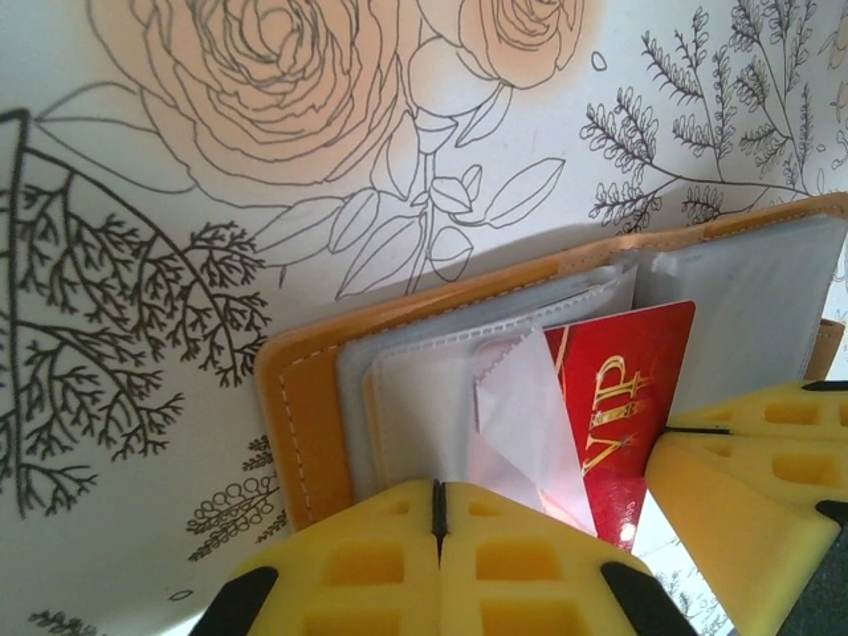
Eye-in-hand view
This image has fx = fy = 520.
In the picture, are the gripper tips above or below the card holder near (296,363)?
In the picture, the gripper tips are below the card holder near (296,363).
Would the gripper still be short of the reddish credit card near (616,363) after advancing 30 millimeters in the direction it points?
No
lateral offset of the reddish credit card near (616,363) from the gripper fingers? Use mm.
About 36 millimeters right, I think.
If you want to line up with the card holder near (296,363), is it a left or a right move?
Should be left.
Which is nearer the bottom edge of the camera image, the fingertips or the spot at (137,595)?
The spot at (137,595) is nearer the bottom of the camera image than the fingertips.
